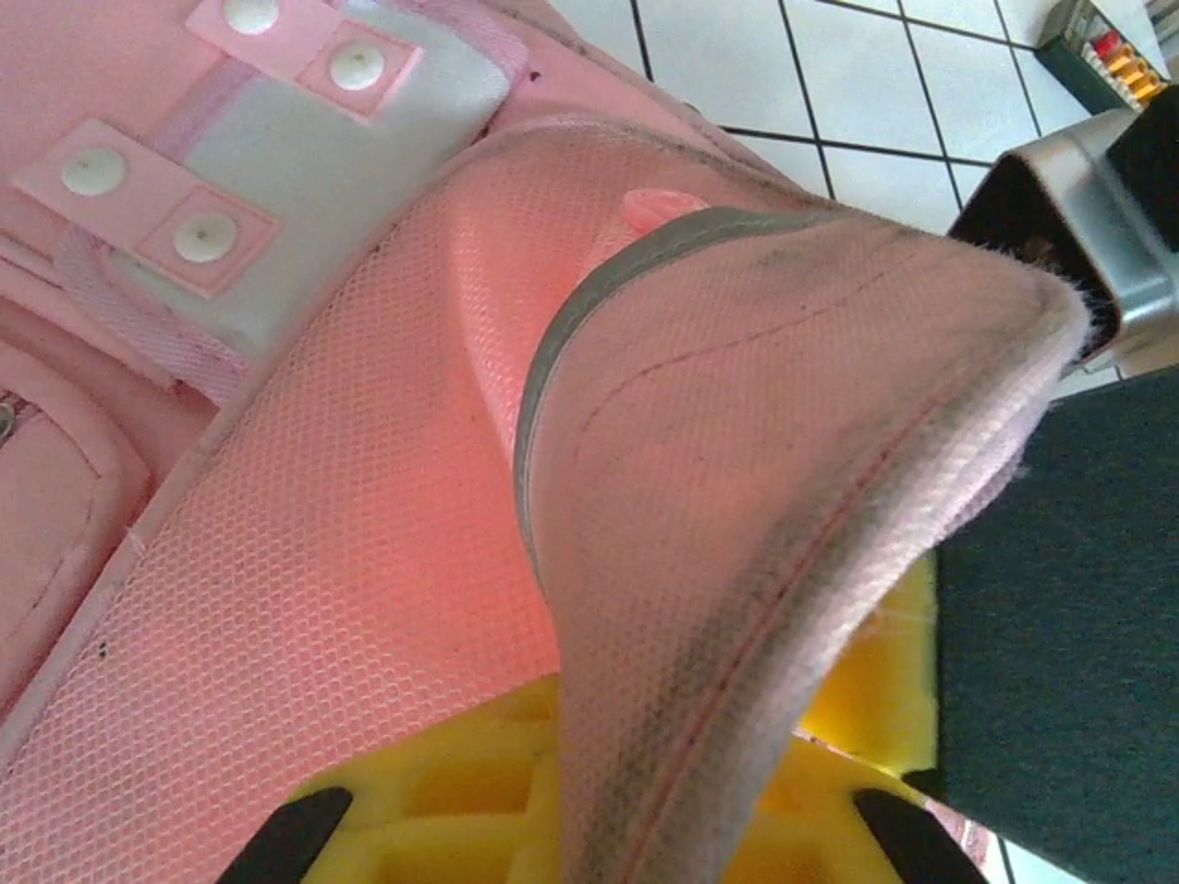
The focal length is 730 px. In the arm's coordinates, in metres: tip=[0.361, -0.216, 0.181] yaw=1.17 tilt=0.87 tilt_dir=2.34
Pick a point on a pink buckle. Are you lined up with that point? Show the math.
Pink buckle: pixel (304, 45)
Spot straight below the gripper: (597, 711)
Error right in the image ~ -0.050 m
Error up in the image ~ 0.185 m
Image right, in the arm's axes = (cos(yaw), sin(yaw)) = (cos(1.17), sin(1.17)) = (0.390, 0.921)
Image up, in the arm's axes = (-sin(yaw), cos(yaw)) = (-0.921, 0.390)
Move = error right * image right + error up * image up = -0.050 * (0.390, 0.921) + 0.185 * (-0.921, 0.390) = (-0.190, 0.026) m
New position = tip + move = (0.361, -0.216) + (-0.190, 0.026) = (0.171, -0.190) m
Length of the move = sqrt((-0.190)**2 + 0.026**2) = 0.192 m
Lined up (within 0.02 m)? 0.192 >= 0.02, so no
